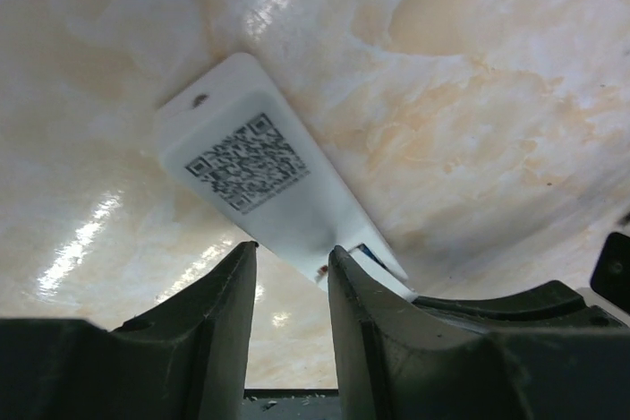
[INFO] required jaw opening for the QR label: 0.025 meters.
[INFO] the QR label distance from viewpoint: 0.108 meters.
